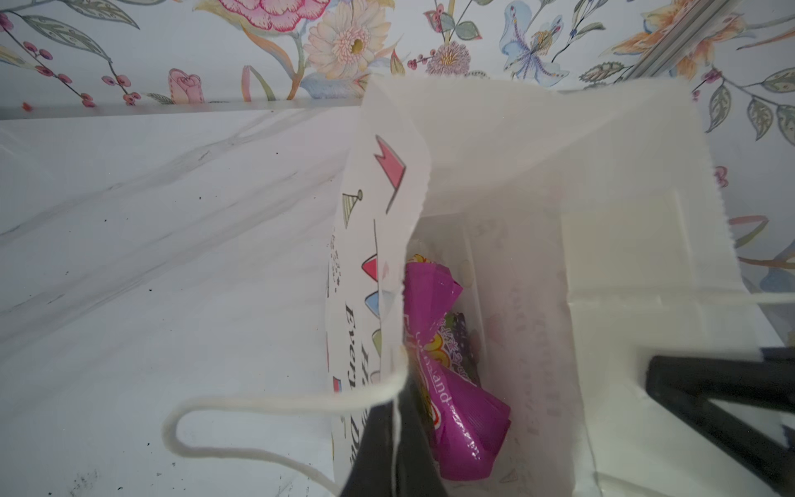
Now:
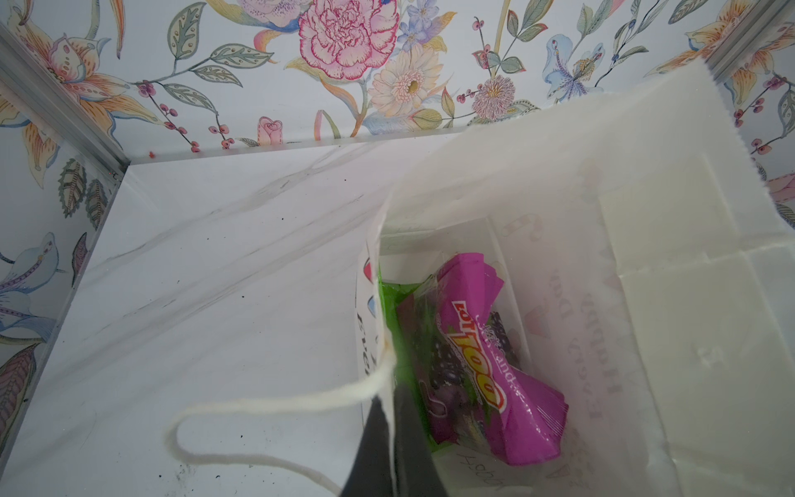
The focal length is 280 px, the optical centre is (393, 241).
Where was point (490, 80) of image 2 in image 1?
[444, 45]
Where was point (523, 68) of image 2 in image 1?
[479, 36]
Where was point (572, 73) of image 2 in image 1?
[529, 46]
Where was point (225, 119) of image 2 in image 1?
[121, 68]
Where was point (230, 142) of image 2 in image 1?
[135, 97]
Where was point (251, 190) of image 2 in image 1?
[161, 161]
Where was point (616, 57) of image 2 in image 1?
[574, 33]
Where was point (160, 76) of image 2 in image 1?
[16, 5]
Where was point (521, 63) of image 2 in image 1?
[477, 29]
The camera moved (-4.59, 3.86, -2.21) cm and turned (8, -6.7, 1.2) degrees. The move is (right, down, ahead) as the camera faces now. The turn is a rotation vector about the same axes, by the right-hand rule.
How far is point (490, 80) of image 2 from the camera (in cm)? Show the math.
Match in image 1: (444, 45)
Lens distortion: small, but non-square pixels can throw off triangulation
Depth by eye ≈ 54.9 cm
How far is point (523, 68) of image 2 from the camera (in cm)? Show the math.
Match in image 1: (479, 36)
Lens distortion: small, but non-square pixels can throw off triangulation
Depth by eye ≈ 54.7 cm
